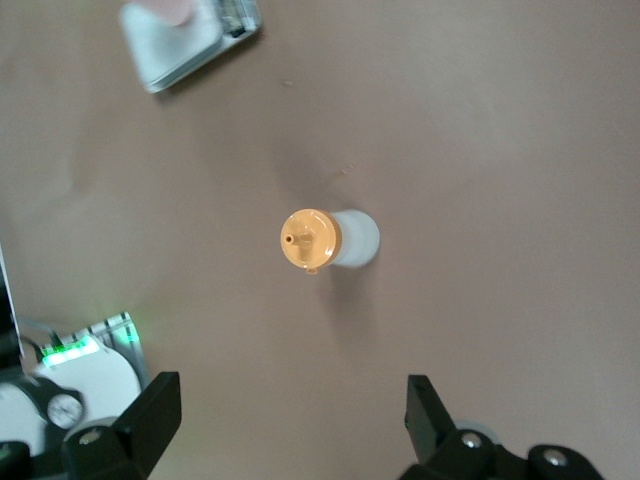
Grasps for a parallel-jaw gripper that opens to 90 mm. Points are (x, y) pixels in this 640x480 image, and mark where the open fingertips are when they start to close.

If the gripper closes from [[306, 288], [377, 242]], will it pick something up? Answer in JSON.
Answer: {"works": false, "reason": "slips"}

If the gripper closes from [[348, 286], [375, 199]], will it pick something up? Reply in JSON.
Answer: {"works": false, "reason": "slips"}

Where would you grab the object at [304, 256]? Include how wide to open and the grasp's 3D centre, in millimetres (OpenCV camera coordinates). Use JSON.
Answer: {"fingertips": [[313, 281], [321, 200]], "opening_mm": 76, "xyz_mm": [-4, -1, 359]}

